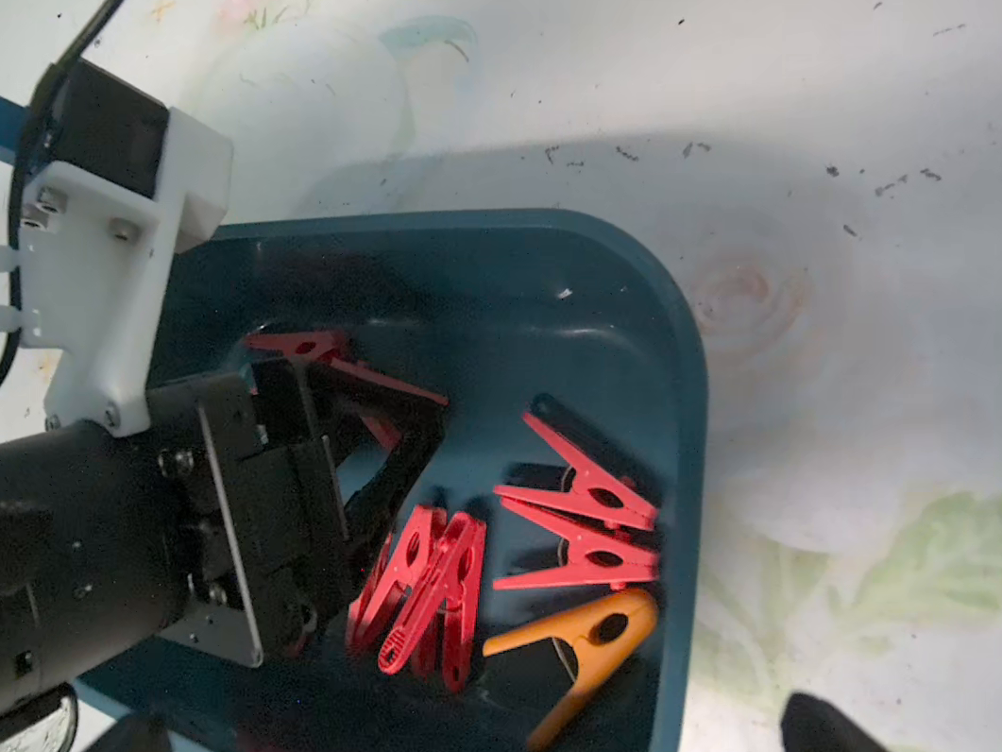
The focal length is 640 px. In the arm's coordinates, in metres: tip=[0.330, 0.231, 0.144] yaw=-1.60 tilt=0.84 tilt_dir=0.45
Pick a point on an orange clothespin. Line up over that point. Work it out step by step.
Orange clothespin: pixel (578, 625)
Going straight down, the gripper lands at: (638, 638)
Offset right in the picture ~ -0.019 m
Offset up in the picture ~ 0.002 m
Picture right, in the arm's axes = (cos(yaw), sin(yaw)) = (cos(-1.60), sin(-1.60)) = (-0.029, -1.000)
Picture up, in the arm's axes = (-sin(yaw), cos(yaw)) = (1.000, -0.029)
Move = offset right * picture right + offset up * picture up = -0.019 * (-0.029, -1.000) + 0.002 * (1.000, -0.029) = (0.003, 0.019) m
New position = tip + move = (0.330, 0.231) + (0.003, 0.019) = (0.333, 0.250) m
Distance to move = sqrt(0.003**2 + 0.019**2) = 0.019 m
Lined up before moving (within 0.02 m)? 0.019 < 0.02, so yes
